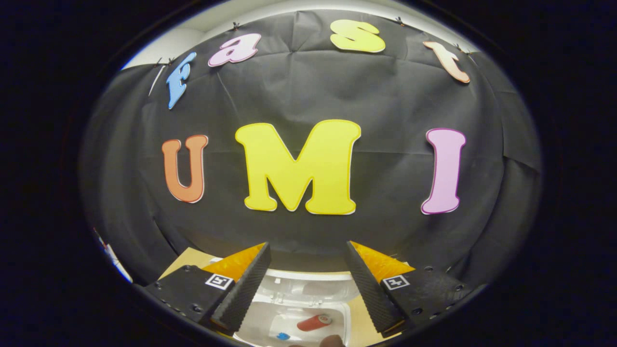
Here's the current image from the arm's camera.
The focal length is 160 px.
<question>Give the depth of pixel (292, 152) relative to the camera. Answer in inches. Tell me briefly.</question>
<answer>The camera is separated from pixel (292, 152) by 15.6 in.</answer>
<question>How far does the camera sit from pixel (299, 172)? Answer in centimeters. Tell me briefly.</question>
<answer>Along the camera's viewing axis, pixel (299, 172) is 40.5 cm out.</answer>
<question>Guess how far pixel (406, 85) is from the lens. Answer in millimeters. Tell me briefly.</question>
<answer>Looking through the camera, pixel (406, 85) is about 307 mm away.</answer>
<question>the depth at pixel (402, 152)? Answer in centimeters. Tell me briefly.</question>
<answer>The distance between the lens and pixel (402, 152) is 35.7 cm.</answer>
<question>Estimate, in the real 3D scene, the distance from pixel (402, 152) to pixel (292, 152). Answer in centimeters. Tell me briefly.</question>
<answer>Measured in 3D, the distance from pixel (402, 152) to pixel (292, 152) is 29.9 cm.</answer>
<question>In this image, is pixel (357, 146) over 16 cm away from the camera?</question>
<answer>Yes.</answer>
